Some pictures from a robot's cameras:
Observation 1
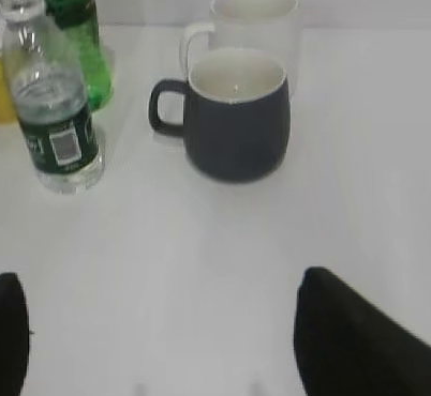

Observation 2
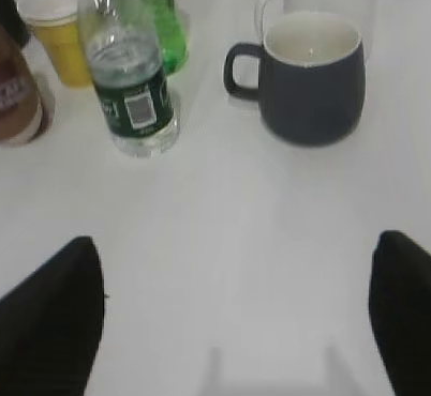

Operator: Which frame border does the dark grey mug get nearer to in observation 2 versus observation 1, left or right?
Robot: Right
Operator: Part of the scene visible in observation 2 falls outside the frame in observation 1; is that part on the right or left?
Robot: Left
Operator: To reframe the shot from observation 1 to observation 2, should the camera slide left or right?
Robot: Left
